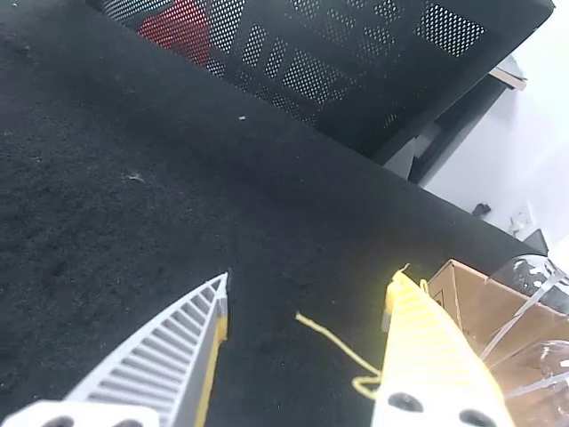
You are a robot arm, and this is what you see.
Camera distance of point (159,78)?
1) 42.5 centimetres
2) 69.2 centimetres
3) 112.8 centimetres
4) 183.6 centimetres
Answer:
1
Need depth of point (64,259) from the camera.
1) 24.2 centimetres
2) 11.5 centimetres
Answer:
1
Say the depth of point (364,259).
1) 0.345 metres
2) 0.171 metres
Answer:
1
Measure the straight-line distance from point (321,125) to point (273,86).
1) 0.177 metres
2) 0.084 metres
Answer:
2
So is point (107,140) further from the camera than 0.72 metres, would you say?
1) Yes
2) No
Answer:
2
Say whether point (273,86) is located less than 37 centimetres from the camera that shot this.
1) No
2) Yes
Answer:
1
